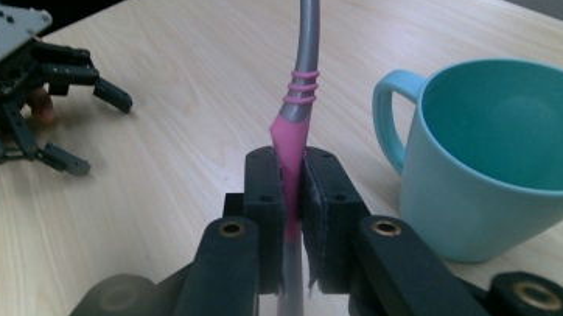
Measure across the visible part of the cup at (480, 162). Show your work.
Actual size ≈ 11.7 cm
Opposite edges: (480, 59), (480, 260)
Size in pixels = 260 - 59 = 201 px
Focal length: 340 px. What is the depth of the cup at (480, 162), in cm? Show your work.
Depth = focal length * actual size / size in pixels = 340 * 11.7 / 201 = 19.8 cm
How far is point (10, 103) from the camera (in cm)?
28.8
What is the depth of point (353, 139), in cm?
29.1
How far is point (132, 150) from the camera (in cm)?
32.4
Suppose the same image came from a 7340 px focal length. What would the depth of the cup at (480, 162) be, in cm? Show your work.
Depth = focal length * actual size / size in pixels = 7340 * 11.7 / 201 = 427.3 cm
